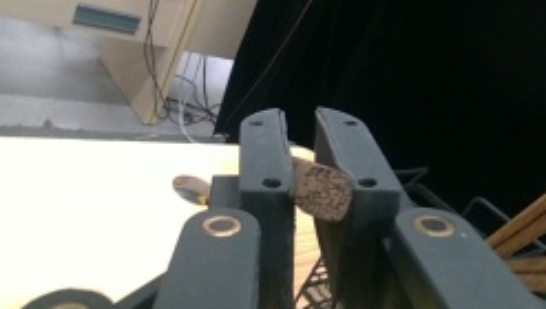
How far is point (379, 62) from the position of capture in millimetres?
1568

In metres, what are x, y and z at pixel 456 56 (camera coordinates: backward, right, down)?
(-1.366, 0.519, -0.280)

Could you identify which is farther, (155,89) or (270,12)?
(155,89)

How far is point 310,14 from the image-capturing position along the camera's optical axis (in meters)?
1.502

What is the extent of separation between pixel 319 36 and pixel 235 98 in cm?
35.1

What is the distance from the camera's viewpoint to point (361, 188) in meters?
0.079

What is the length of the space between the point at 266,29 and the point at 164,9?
35.8 cm

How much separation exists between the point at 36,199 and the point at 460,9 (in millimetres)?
1295

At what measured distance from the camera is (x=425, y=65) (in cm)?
144.2

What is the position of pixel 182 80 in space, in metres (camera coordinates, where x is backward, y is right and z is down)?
(-1.977, -0.380, -0.311)

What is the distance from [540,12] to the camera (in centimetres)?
119.8

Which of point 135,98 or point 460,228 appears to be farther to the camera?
point 135,98

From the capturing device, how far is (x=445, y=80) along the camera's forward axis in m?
1.391

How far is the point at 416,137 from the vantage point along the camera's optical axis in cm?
145.3

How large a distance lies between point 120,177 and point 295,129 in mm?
1340

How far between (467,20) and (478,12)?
0.036 m

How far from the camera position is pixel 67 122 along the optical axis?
1.605 m

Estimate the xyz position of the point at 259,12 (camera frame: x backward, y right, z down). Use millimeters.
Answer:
(-1516, -44, -459)

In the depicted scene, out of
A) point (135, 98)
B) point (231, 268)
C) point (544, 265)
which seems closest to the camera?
point (231, 268)

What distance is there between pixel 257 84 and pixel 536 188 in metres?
0.858

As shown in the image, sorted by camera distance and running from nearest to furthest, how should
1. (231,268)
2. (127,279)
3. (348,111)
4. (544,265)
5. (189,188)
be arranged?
(231,268) < (544,265) < (127,279) < (189,188) < (348,111)

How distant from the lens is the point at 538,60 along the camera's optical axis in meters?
1.203

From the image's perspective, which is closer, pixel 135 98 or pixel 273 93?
pixel 273 93
